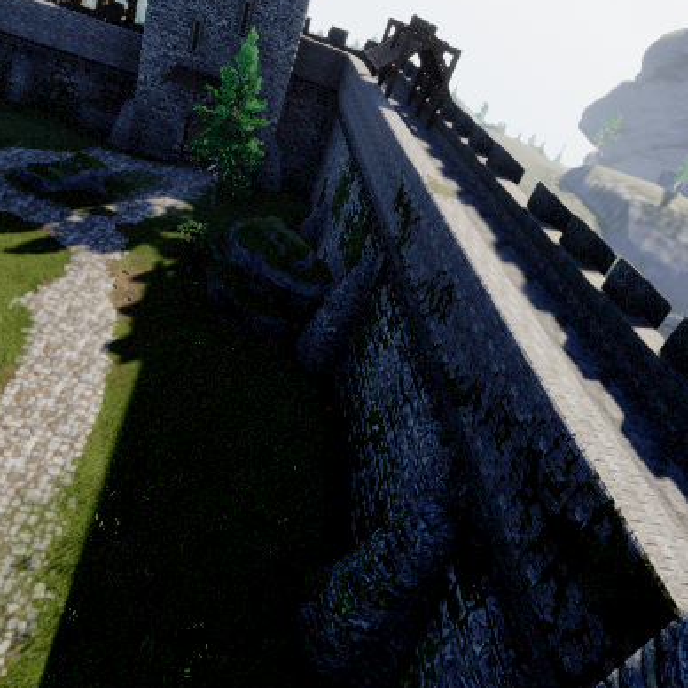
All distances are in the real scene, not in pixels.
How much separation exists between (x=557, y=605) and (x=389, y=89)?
28.0 m

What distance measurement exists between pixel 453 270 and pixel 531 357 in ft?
15.5

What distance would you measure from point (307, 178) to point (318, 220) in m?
10.2

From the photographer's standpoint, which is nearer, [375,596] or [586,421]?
[586,421]

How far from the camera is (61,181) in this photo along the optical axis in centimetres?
3076

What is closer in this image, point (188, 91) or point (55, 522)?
point (55, 522)

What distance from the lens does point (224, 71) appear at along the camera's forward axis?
3142cm

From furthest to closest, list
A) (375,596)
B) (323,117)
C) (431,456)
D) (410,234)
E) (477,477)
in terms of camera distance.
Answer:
(323,117), (410,234), (431,456), (375,596), (477,477)

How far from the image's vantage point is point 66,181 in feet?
101

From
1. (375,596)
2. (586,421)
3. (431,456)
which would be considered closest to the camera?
(586,421)

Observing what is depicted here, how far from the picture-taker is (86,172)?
1235 inches

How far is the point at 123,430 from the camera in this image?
1949 cm

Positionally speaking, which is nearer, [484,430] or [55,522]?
[484,430]

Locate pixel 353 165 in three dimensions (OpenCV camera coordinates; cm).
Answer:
(54, -1028, 3273)

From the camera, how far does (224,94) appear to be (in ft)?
104

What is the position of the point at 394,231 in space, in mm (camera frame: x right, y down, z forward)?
(1831, -4119, 20770)

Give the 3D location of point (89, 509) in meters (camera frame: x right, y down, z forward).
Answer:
(-7.50, 4.87, 16.55)

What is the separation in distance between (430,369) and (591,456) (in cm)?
675

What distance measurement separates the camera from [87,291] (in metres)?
25.1

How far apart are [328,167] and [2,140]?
68.3 feet

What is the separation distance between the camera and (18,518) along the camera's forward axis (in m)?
15.6

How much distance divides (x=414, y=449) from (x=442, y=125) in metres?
20.7

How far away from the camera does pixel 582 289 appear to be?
53.0 ft
